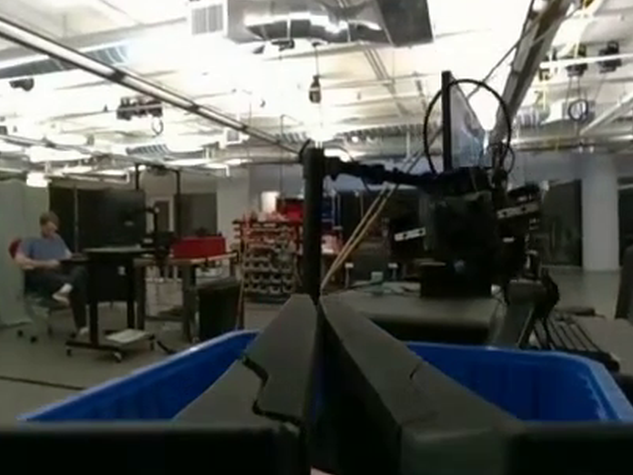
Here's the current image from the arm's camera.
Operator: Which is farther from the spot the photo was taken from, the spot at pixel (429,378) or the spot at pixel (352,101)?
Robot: I think the spot at pixel (352,101).
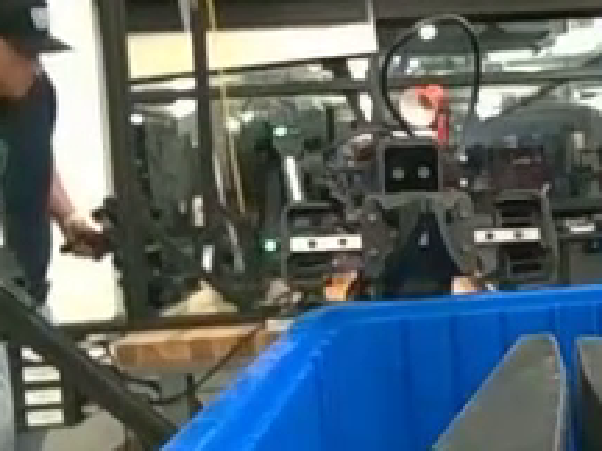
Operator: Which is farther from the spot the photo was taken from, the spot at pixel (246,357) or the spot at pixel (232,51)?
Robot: I think the spot at pixel (232,51).
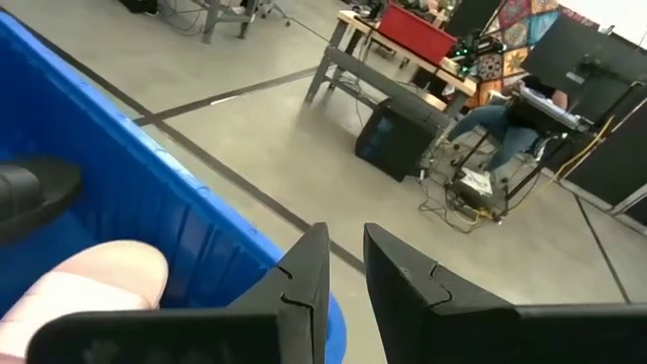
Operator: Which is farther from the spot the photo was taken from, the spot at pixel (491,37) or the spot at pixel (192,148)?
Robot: I think the spot at pixel (491,37).
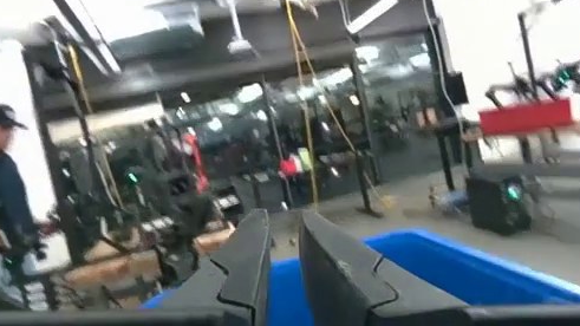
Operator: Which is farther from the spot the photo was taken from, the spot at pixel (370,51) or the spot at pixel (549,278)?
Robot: I think the spot at pixel (370,51).
